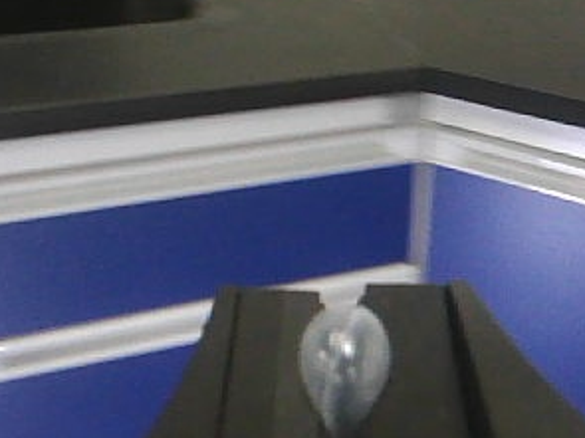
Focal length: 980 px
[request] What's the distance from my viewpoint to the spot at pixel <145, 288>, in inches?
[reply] approx. 33.5in
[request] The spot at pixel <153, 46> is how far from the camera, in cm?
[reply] approx. 81.2cm
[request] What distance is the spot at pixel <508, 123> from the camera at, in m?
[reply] approx. 0.777m
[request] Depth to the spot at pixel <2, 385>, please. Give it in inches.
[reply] approx. 34.0in
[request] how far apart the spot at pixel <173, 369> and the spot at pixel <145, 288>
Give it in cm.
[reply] approx. 8.0cm
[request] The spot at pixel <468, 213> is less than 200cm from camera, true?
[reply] yes
